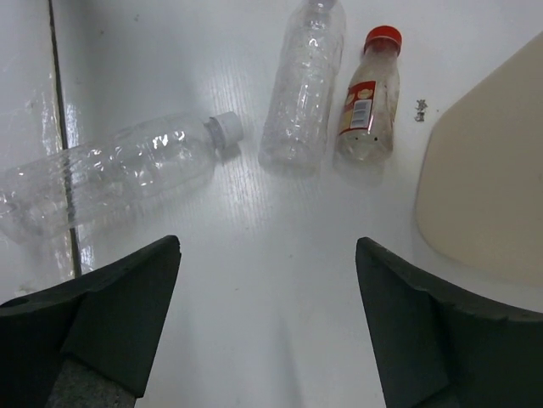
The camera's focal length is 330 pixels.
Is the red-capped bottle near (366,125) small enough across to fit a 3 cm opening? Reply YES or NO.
NO

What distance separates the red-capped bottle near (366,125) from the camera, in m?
0.316 m

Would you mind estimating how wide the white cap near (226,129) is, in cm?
2.7 cm

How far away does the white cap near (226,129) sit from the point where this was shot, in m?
0.311 m

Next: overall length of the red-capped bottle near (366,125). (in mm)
151 mm

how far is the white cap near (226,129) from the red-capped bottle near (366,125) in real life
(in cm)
13.2 cm

